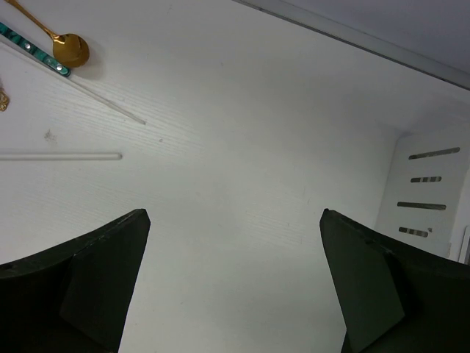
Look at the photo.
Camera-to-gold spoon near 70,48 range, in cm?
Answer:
35.5 centimeters
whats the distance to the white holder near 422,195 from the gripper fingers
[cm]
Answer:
28.0 centimeters
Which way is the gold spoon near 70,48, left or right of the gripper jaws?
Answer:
left
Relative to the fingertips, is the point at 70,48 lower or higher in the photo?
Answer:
higher
